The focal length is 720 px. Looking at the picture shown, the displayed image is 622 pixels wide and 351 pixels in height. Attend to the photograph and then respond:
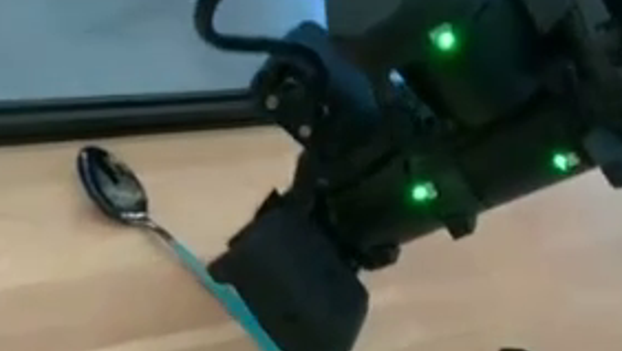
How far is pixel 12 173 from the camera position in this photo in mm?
422

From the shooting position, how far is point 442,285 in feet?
1.591

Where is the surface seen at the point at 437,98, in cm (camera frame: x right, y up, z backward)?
(4.7, 2.8, -26.5)

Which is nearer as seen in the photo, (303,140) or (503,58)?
(503,58)

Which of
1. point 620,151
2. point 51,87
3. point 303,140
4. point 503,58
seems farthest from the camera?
point 51,87

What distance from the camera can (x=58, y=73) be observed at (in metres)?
1.562

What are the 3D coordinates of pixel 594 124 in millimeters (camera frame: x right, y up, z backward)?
(102, 18, -258)

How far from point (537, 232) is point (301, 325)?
33.4 centimetres

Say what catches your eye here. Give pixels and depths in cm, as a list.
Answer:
- dark metal spoon (113, 188): 42.4 cm

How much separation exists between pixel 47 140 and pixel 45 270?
93 millimetres

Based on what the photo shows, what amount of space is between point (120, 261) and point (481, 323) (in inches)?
9.48

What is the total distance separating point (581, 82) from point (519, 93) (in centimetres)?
2.1

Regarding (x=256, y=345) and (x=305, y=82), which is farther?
(x=256, y=345)

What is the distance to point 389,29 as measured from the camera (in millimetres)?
244

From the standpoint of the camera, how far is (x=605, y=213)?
603mm

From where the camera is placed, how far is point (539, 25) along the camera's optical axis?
0.240 meters

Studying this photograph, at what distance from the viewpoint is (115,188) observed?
42.5cm

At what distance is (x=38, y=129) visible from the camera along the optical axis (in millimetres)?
438
